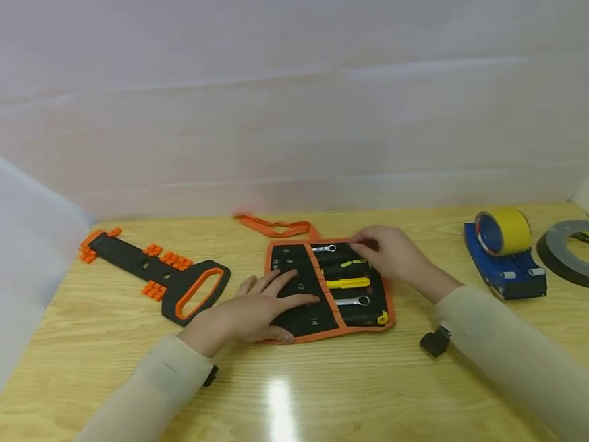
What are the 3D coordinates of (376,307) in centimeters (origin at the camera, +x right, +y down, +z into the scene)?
(12.9, 15.0, 50.7)

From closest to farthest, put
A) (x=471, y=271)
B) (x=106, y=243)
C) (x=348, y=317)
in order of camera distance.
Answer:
1. (x=348, y=317)
2. (x=471, y=271)
3. (x=106, y=243)

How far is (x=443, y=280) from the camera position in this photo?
429 millimetres

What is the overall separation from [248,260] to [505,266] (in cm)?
44.2

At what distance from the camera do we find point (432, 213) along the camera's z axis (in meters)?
0.62

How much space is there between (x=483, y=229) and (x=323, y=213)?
28.6 centimetres

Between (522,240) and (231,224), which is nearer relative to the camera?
(522,240)

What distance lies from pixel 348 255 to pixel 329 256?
32mm

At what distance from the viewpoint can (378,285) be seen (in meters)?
0.53

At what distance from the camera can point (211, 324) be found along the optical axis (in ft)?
1.28

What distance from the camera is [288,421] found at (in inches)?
16.49

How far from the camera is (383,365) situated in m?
0.46

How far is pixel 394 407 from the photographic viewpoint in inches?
16.59

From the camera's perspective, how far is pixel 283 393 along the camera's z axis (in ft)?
1.44

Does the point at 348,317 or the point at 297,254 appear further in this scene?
the point at 297,254

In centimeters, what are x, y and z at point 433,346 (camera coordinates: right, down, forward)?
(18.8, 18.7, 43.5)

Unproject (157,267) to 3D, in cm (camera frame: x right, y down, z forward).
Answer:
(-25.0, 9.3, 58.3)

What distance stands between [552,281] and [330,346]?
0.38 metres

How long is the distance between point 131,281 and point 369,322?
416mm

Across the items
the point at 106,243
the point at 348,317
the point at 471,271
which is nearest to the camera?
the point at 348,317

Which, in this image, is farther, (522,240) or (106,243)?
(106,243)

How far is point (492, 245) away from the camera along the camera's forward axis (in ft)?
1.82

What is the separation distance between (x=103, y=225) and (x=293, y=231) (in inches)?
15.56
